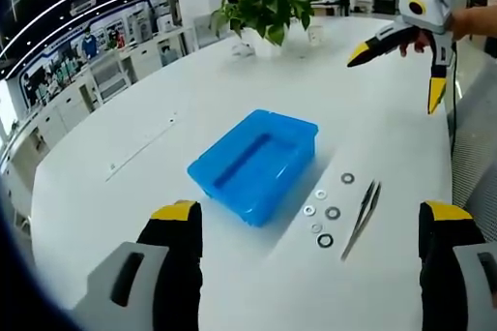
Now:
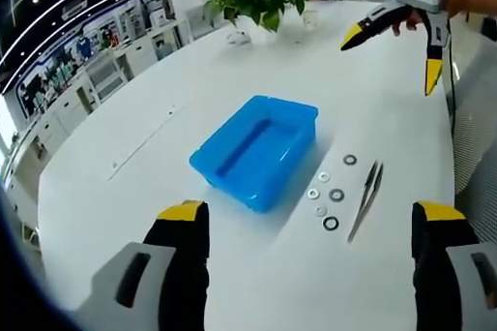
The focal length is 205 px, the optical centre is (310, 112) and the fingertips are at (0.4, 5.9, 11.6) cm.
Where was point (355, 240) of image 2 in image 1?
[349, 257]
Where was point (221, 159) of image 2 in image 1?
[220, 170]
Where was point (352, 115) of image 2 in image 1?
[352, 133]
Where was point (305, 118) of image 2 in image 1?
[304, 135]
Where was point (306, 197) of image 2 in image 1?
[302, 214]
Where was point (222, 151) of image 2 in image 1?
[221, 163]
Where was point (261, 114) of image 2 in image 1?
[261, 128]
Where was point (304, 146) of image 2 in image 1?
[302, 163]
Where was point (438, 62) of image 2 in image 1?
[442, 81]
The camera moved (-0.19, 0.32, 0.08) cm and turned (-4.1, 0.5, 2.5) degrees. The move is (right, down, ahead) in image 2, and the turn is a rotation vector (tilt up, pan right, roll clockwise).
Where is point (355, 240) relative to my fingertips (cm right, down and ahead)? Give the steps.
In image 1: (349, 257)
Lens distortion: too large to triangulate
Estimated depth ~ 19.2 cm
Right of the camera ~ 5.0 cm
Down from the camera ~ 14.2 cm
Offset = (right, down, depth) - fingertips = (5.0, 14.2, 19.2) - (0.4, 5.9, 11.6) = (4.6, 8.3, 7.6) cm
Between the fingers? no
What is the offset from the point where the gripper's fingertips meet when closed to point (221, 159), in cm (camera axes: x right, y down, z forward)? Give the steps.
In image 1: (220, 170)
Lens distortion: too large to triangulate
Estimated depth ~ 28.6 cm
Right of the camera ~ -13.5 cm
Down from the camera ~ 7.1 cm
Offset = (right, down, depth) - fingertips = (-13.5, 7.1, 28.6) - (0.4, 5.9, 11.6) = (-13.9, 1.2, 17.0) cm
Between the fingers? no
